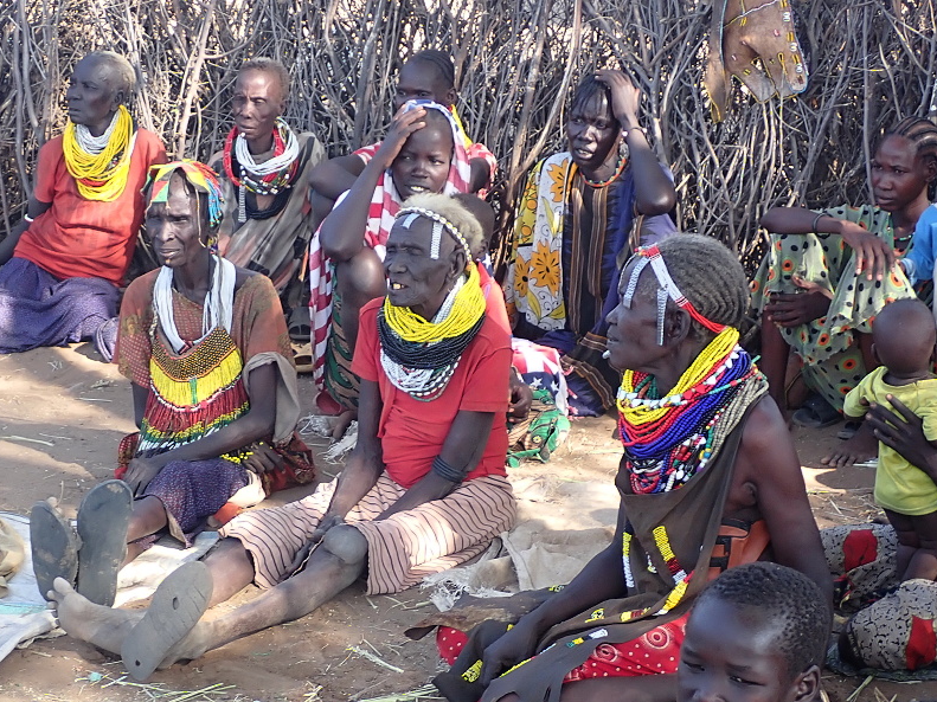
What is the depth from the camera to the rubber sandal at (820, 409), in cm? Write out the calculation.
Edges: (805, 400), (832, 425)
Actual size across the line of sight ≈ 17.3 cm
Size in the image = √((832 - 805)² + (425 - 400)²) = 37 px
Focal length ≈ 1220 px
Depth = focal length · actual size / size in the image = 1220 · 17.3 / 37 = 570.4 cm
